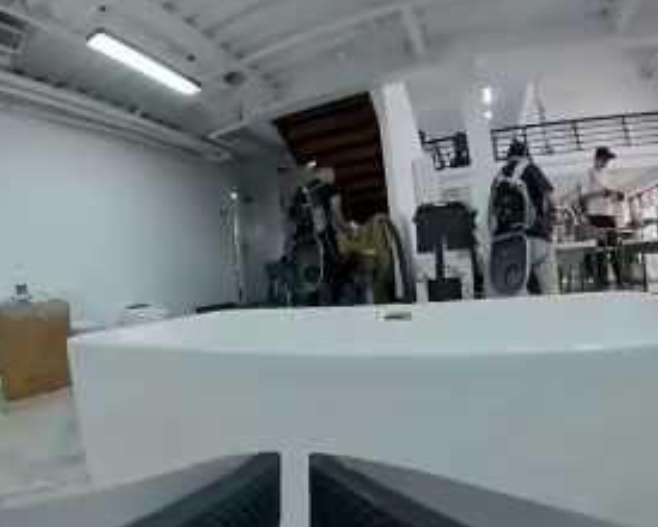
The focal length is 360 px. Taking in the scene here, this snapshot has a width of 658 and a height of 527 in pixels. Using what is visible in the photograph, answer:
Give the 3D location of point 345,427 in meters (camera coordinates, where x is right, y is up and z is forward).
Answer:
(0.026, -0.232, 0.485)

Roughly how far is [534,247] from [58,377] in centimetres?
343.6

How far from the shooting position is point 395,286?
140.34 inches

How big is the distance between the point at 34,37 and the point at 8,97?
59.0 centimetres

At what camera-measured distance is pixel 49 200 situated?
2796mm

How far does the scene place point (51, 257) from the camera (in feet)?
9.170

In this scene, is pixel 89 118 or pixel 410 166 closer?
pixel 89 118

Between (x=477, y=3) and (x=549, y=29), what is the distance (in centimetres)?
76.1

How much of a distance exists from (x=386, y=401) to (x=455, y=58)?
3.511 metres

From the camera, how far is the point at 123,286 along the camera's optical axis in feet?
11.541

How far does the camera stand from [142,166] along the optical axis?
3.837m

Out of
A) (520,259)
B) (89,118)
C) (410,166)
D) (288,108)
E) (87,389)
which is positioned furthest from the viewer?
(410,166)

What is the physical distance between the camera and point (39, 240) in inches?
105.88

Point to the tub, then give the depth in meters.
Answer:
(489, 394), 0.416 meters

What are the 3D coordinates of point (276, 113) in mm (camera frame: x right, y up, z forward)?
(-582, 1709, 3914)

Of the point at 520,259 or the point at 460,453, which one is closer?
the point at 460,453

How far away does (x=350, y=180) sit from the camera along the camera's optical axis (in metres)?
4.799

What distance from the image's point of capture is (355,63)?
11.025 ft
